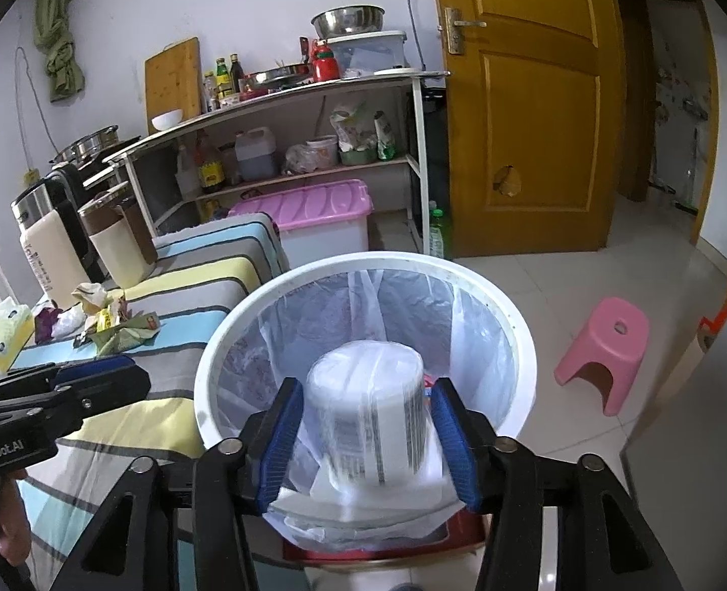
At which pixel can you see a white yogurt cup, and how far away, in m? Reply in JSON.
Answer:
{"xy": [370, 419], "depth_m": 0.106}

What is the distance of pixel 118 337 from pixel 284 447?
26.1 centimetres

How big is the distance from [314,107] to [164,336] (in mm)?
1238

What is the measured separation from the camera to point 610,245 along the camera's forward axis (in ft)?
4.038

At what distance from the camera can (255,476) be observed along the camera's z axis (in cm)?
6.4

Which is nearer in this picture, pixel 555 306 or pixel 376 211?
pixel 555 306

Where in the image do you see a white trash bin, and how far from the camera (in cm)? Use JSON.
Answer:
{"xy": [518, 333], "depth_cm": 19.4}

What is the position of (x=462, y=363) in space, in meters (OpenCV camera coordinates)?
(0.090, 0.061, 0.265)

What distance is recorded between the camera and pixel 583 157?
93.2 centimetres

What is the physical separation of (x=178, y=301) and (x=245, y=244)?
12.4 cm

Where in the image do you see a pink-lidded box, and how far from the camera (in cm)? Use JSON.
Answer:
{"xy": [316, 212], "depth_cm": 94.6}

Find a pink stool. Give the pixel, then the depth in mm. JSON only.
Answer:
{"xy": [604, 348], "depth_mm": 560}

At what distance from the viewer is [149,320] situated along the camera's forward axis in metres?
0.253

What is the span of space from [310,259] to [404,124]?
2.350ft

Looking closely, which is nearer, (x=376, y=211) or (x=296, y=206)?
(x=296, y=206)

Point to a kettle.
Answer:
[48,252]

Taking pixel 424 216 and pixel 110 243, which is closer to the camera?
pixel 110 243

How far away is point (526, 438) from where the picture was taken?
60.1cm

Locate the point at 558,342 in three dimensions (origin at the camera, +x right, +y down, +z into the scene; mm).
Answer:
(608, 140, 821)

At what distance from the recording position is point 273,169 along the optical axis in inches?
45.29

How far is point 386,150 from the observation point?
112.2 centimetres

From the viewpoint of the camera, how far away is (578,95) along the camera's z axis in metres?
0.781
